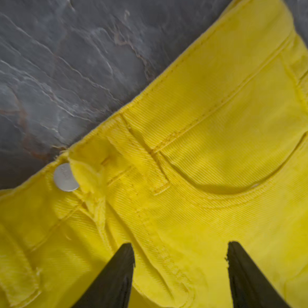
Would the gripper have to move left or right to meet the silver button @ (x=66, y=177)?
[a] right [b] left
b

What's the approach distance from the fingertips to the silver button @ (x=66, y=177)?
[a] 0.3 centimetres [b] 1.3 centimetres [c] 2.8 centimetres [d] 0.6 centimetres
c

